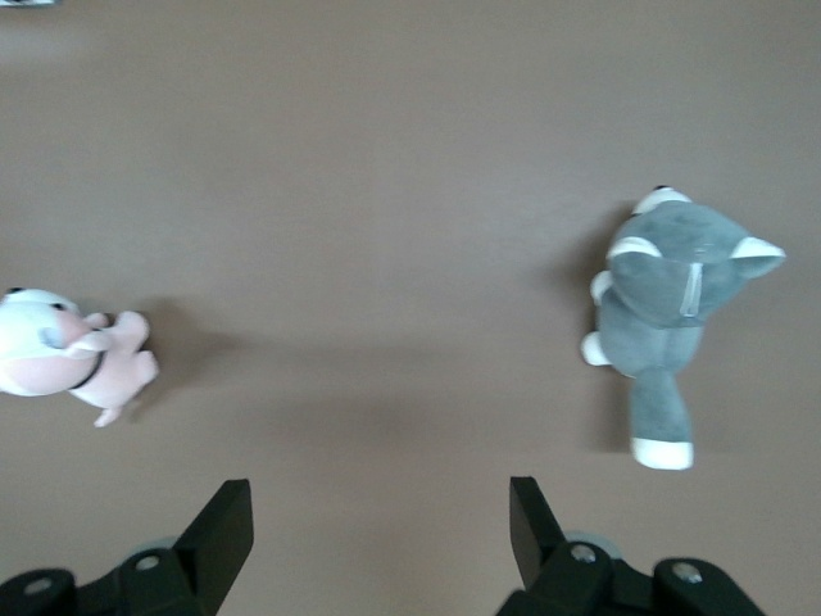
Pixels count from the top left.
gripper advance to level with the toy seen at (680, 259) = 26.7cm
gripper-frame in-plane fingertip move to the toy seen at (680, 259) = right: 24.2cm; up: 7.2cm
